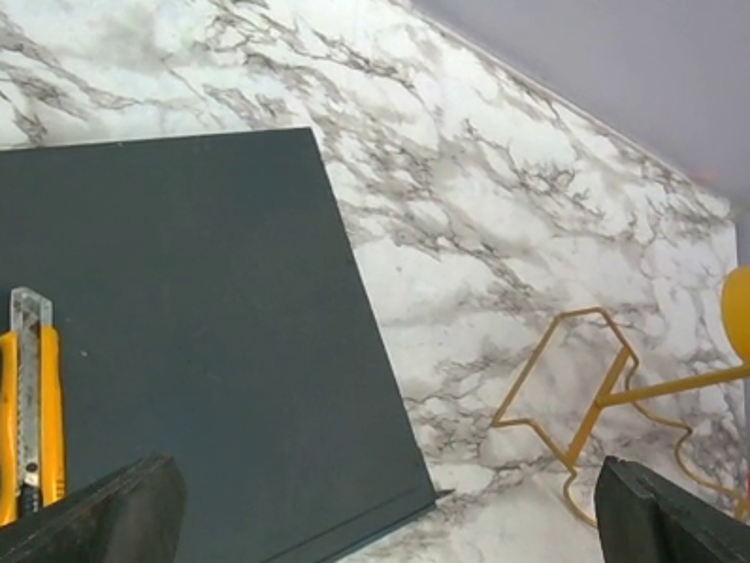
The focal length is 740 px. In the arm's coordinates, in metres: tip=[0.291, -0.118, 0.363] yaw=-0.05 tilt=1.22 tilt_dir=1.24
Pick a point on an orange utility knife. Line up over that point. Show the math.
Orange utility knife: pixel (31, 385)
Spot straight below the gripper: (35, 540)
Error right in the image ≈ -0.022 m
Error up in the image ≈ 0.075 m
Image right, in the arm's axes = (cos(yaw), sin(yaw)) = (cos(-0.05), sin(-0.05)) = (0.999, -0.050)
Image up, in the arm's axes = (-sin(yaw), cos(yaw)) = (0.050, 0.999)
Move = error right × image right + error up × image up = -0.022 × (0.999, -0.050) + 0.075 × (0.050, 0.999) = (-0.018, 0.076) m
Target = tip + move = (0.291, -0.118) + (-0.018, 0.076) = (0.273, -0.042) m
Length of the move = √((-0.018)² + 0.076²) = 0.078 m
Lined up already (within 0.02 m)? 0.078 ≥ 0.02, so no
